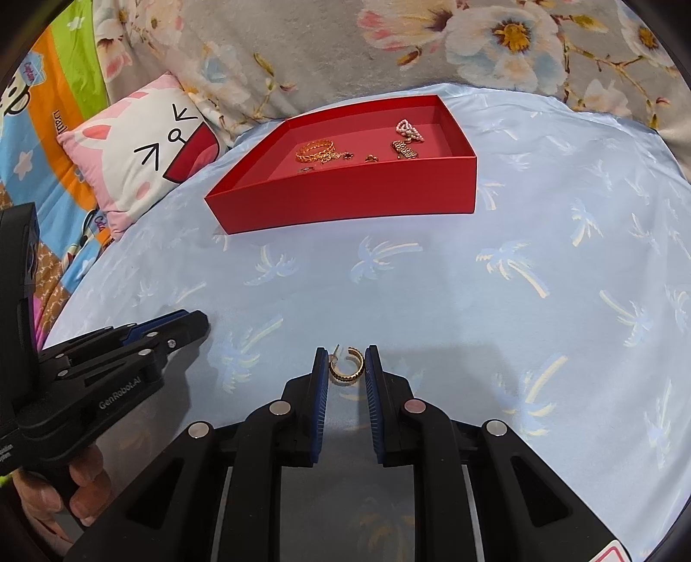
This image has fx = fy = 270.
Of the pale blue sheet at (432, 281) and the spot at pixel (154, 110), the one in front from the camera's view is the pale blue sheet at (432, 281).
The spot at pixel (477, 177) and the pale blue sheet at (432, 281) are 146 mm apart.
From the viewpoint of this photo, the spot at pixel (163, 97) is 405 mm away.
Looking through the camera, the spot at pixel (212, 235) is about 270 mm away.
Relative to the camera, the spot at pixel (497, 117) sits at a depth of 276 mm.
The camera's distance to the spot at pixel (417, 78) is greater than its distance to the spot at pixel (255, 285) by 172 mm.
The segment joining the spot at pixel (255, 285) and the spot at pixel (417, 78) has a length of 471 mm.
